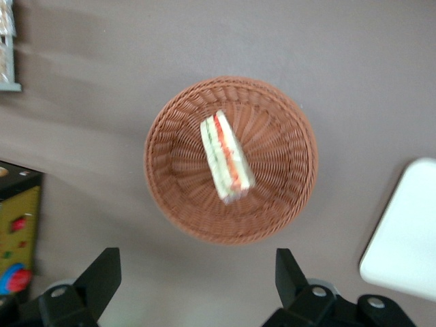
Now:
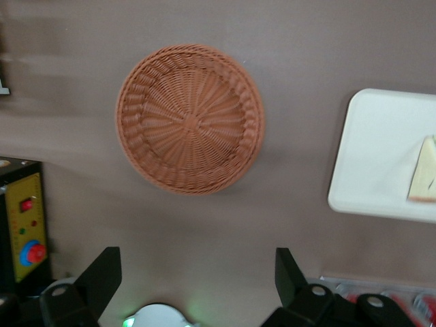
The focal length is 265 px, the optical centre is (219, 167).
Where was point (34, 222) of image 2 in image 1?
[22, 243]
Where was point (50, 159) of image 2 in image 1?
[54, 172]
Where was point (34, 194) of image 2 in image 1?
[28, 211]
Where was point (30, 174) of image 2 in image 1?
[29, 188]
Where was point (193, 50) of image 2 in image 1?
[254, 87]
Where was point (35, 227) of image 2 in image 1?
[22, 248]
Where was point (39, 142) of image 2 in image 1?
[45, 151]
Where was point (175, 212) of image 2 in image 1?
[189, 253]
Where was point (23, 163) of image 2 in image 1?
[23, 174]
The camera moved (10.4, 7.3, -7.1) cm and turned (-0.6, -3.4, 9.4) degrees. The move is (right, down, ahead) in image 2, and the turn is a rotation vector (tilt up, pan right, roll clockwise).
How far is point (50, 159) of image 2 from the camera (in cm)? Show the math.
In image 1: (54, 172)
Lens distortion: small
Without the rotation = (54, 172) rotated by (0.6, 3.4, -9.4) degrees = (78, 194)
Shift in y = 194 − 159 = 35 px
Pixels from centre = 194 − 167 = 27 px
Depth = (focal length × move down − pixels from centre × move ahead) ÷ shift = (265 × 7.3 − 27 × (-7.1)) ÷ 35 = (1934.5 − (-191.7)) ÷ 35 = 2126.2 ÷ 35 = 60.7 cm
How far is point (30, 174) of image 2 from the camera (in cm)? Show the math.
In image 1: (29, 188)
Lens distortion: small
Without the rotation = (29, 188) rotated by (0.6, 3.4, -9.4) degrees = (57, 213)
Shift in y = 213 − 174 = 39 px
Pixels from centre = 213 − 167 = 46 px
Depth = (focal length × move down − pixels from centre × move ahead) ÷ shift = (265 × 7.3 − 46 × (-7.1)) ÷ 39 = (1934.5 − (-326.6)) ÷ 39 = 2261.1 ÷ 39 = 58.0 cm
